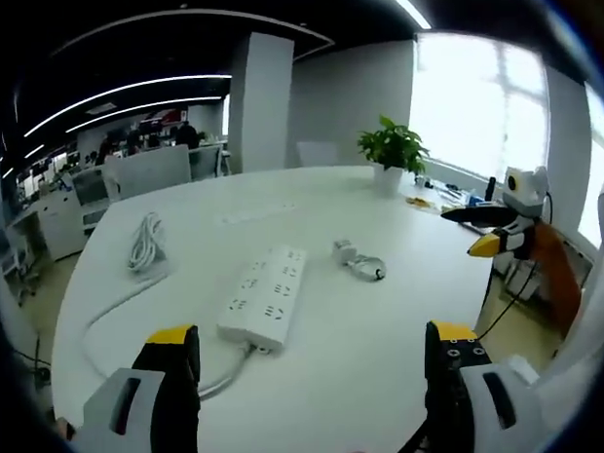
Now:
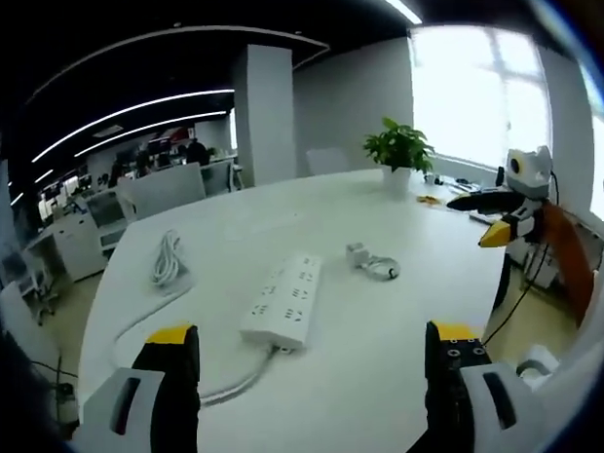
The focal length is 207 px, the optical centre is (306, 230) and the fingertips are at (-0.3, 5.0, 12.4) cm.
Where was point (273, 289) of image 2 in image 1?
[253, 283]
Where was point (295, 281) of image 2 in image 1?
[278, 275]
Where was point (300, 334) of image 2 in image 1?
[280, 334]
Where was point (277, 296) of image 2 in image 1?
[258, 290]
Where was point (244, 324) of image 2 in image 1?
[220, 320]
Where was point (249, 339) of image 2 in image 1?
[226, 336]
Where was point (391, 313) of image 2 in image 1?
[376, 315]
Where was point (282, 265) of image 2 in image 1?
[264, 257]
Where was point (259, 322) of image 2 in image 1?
[237, 319]
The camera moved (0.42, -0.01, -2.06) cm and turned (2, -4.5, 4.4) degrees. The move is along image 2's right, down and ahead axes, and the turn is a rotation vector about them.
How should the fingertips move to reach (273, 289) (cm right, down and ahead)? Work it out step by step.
Same point in image 1: (253, 283)
Lens distortion: small
Corrected for the turn = (253, 283) rotated by (-2, 4.5, -4.4) degrees = (274, 293)
Disparity in y = 293 - 289 = 4 px, too small to triangulate
Depth by eye: about 31.8 cm
Right of the camera: about -5.3 cm
Down from the camera: about 9.4 cm
Offset = (right, down, depth) - fingertips = (-5.3, 9.4, 31.8) - (-0.3, 5.0, 12.4) = (-5.0, 4.4, 19.4) cm
Would the fingertips close on that exact spot? no
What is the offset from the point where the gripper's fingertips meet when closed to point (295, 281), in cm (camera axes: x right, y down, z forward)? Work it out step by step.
Same point in image 1: (278, 275)
Lens distortion: small
Corrected for the turn = (278, 275) rotated by (-2, 4.5, -4.4) degrees = (298, 284)
Disparity in x = 298 - 295 = 3 px, too small to triangulate
Depth by eye: about 33.5 cm
Right of the camera = (x - centre x) * depth / focal length = (295 - 306) * 33.5 / 207 = -1.8 cm
Down from the camera = (y - centre y) * depth / focal length = (281 - 230) * 33.5 / 207 = 8.3 cm
Offset = (right, down, depth) - fingertips = (-1.8, 8.3, 33.5) - (-0.3, 5.0, 12.4) = (-1.5, 3.3, 21.1) cm
Would the fingertips close on that exact spot? no
